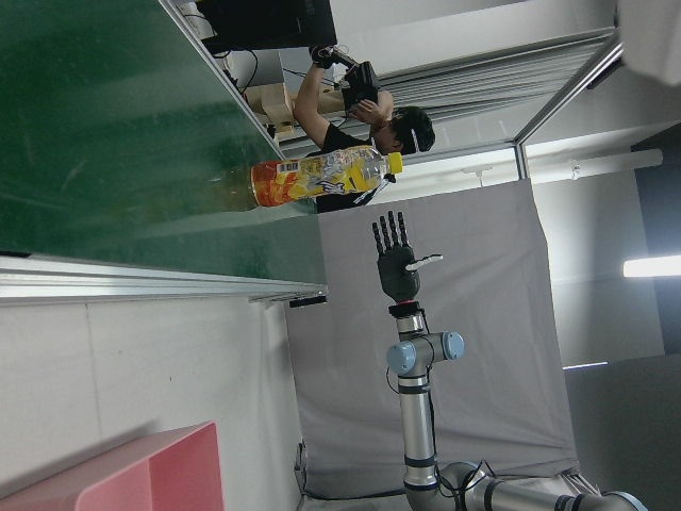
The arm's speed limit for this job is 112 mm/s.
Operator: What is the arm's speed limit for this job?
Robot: 112 mm/s
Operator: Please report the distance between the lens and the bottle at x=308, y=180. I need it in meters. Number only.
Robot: 0.739
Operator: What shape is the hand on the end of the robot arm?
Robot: It is shaped like a human hand, with long fingers and a thumb sticking out to the side.
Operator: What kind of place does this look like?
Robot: An indoor robotics lab or workspace.
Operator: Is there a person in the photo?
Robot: Yes, there is.
